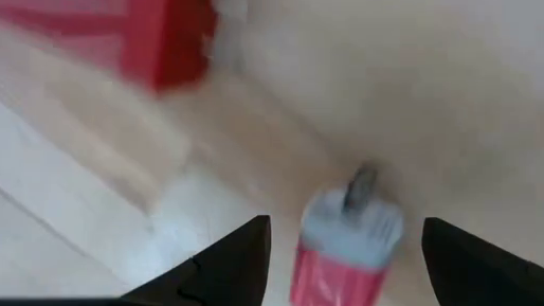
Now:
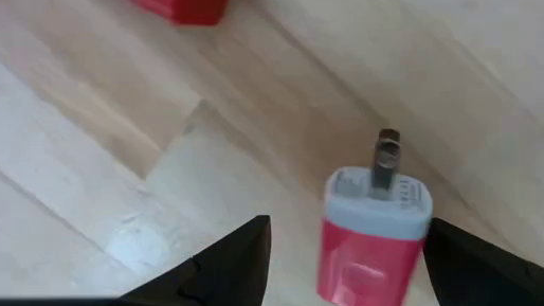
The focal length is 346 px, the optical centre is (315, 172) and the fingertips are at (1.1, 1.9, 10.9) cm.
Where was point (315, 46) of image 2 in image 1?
[289, 100]
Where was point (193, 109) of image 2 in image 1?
[185, 154]
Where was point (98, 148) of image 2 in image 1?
[106, 188]
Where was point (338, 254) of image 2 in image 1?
[311, 273]
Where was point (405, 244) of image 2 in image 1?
[372, 266]
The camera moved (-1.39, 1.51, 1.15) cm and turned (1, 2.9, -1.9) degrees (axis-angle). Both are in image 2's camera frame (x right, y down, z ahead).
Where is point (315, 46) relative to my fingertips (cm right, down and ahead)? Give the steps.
Same point in image 1: (289, 100)
Lens distortion: small
Without the rotation = (289, 100) rotated by (-1, -2.9, 1.9) degrees = (274, 105)
Shift in y = 105 - 46 = 59 px
Pixels from centre = 105 - 172 = -67 px
Depth = (focal length · move down - pixels from centre · move ahead) / shift = (346 · 1.51 - (-67) · 1.15) / 59 = (522.46 - (-77.05)) / 59 = 599.51 / 59 = 10.2 cm
Right of the camera = (x - centre x) · depth / focal length = (315 - 315) · 10.2 / 346 = 0.0 cm
Down from the camera = (y - centre y) · depth / focal length = (46 - 172) · 10.2 / 346 = -3.7 cm
Offset = (right, down, depth) - fingertips = (0.0, -3.7, 10.2) - (1.1, 1.9, 10.9) = (-1.1, -5.6, -0.7) cm
Between the fingers? no
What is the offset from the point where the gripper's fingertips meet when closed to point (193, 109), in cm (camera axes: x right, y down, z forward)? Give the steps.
Same point in image 1: (185, 154)
Lens distortion: small
Without the rotation = (185, 154) rotated by (-1, -2.9, 1.9) degrees = (165, 155)
Shift in y = 155 - 109 = 46 px
Pixels from centre = 155 - 172 = -17 px
Depth = (focal length · move down - pixels from centre · move ahead) / shift = (346 · 1.51 - (-17) · 1.15) / 46 = (522.46 - (-19.55)) / 46 = 542.01 / 46 = 11.8 cm
Right of the camera = (x - centre x) · depth / focal length = (193 - 315) · 11.8 / 346 = -4.2 cm
Down from the camera = (y - centre y) · depth / focal length = (109 - 172) · 11.8 / 346 = -2.1 cm
Offset = (right, down, depth) - fingertips = (-4.2, -2.1, 11.8) - (1.1, 1.9, 10.9) = (-5.3, -4.0, 0.9) cm
Between the fingers? no
